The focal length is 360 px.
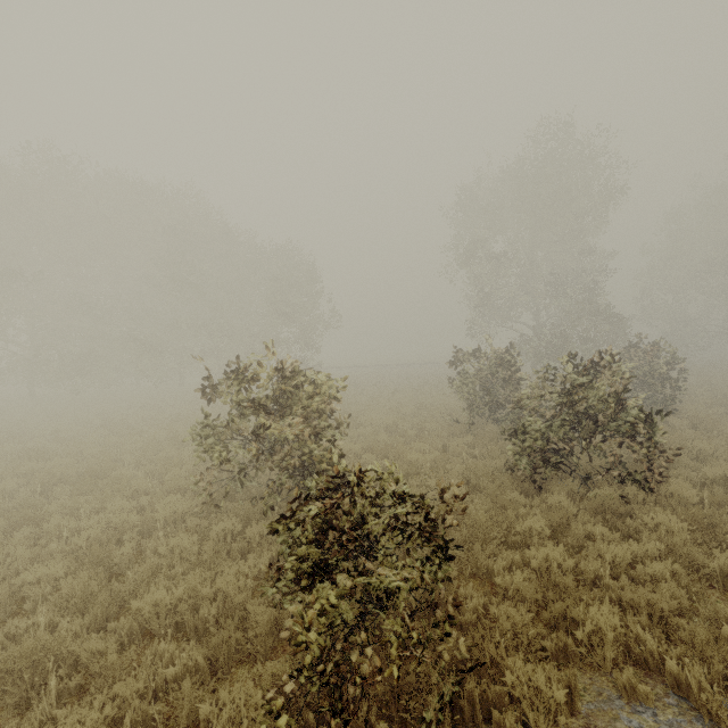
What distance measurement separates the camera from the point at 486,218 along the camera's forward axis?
25875mm

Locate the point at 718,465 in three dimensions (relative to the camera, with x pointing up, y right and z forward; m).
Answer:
(-2.62, 9.13, 9.38)

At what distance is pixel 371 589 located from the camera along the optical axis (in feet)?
12.5

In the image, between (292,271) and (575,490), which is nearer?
(575,490)

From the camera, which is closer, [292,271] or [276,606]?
[276,606]

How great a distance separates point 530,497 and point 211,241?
2789 centimetres

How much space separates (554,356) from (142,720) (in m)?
25.3

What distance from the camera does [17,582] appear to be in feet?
18.5

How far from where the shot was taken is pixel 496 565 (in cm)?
568

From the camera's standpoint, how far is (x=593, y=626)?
4230 millimetres

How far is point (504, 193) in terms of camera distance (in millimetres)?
25469

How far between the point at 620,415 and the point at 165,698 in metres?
9.06

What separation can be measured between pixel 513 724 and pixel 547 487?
608cm

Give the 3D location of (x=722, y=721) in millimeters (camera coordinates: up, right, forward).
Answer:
(-3219, 3229, 3275)

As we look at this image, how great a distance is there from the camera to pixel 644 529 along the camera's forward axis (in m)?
6.57

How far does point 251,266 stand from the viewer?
30.4 meters

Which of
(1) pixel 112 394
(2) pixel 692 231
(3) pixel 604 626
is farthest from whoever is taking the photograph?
(2) pixel 692 231

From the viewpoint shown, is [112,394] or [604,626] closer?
[604,626]

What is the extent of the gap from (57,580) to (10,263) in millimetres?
29956

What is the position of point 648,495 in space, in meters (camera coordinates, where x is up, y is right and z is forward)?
(-2.73, 5.92, 7.56)

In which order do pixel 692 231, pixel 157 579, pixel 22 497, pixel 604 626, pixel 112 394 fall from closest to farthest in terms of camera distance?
pixel 604 626 < pixel 157 579 < pixel 22 497 < pixel 112 394 < pixel 692 231

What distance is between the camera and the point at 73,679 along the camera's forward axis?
13.6 feet
